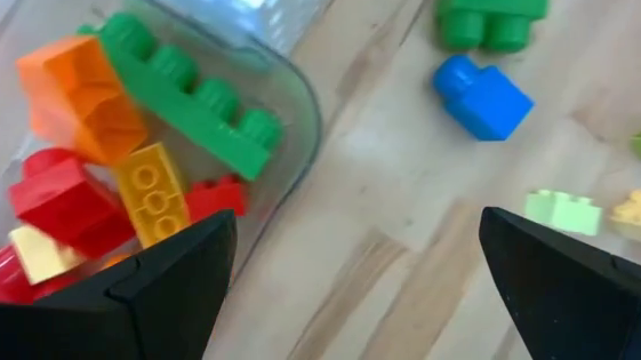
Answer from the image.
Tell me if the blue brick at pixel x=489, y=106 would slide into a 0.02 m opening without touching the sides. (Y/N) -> N
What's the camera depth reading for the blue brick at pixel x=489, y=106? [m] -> approximately 0.230 m
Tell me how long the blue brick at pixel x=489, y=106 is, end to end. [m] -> approximately 0.061 m
